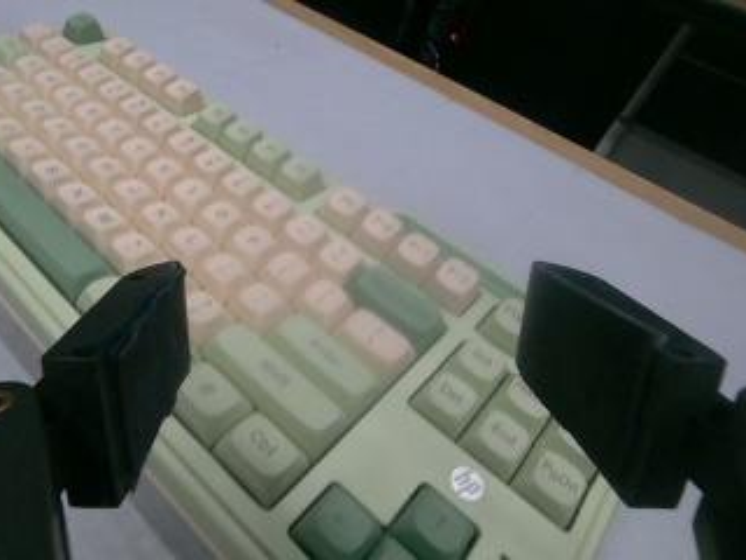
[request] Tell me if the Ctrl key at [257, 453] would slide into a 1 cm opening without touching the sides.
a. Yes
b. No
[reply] b. No
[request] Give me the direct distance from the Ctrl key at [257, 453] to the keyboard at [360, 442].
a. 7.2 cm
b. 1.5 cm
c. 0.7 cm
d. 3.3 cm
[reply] d. 3.3 cm
